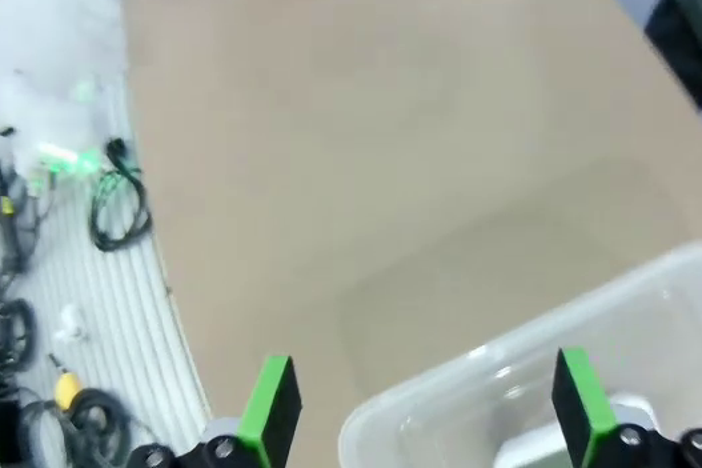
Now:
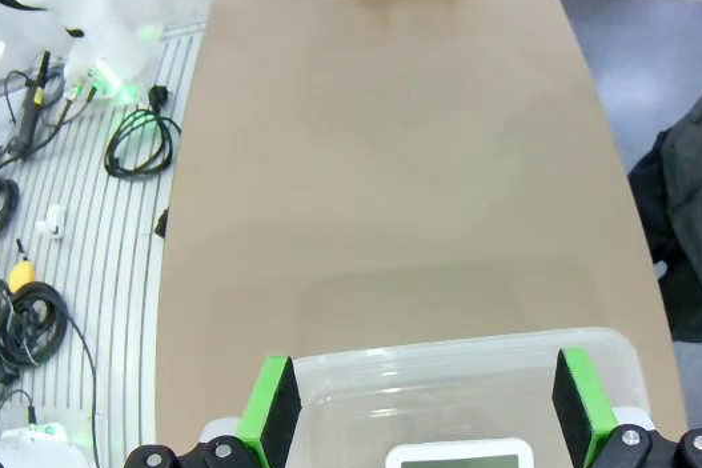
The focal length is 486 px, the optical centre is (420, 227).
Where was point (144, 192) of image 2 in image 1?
[143, 254]
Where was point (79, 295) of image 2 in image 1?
[127, 386]
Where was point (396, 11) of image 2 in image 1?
out of view
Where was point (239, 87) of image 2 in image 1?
[183, 110]
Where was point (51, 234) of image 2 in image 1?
[74, 337]
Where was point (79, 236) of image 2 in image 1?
[103, 327]
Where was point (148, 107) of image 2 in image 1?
[112, 166]
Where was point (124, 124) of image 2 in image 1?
[97, 194]
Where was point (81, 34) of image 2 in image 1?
[12, 129]
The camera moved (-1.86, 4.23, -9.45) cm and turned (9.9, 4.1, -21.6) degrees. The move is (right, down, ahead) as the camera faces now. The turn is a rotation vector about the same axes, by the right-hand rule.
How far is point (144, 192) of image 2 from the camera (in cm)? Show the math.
In image 1: (143, 254)
Lens distortion: too large to triangulate
Depth ≈ 74.6 cm
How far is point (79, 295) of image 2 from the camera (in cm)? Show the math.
In image 1: (127, 386)
Lens distortion: too large to triangulate
Depth ≈ 67.0 cm
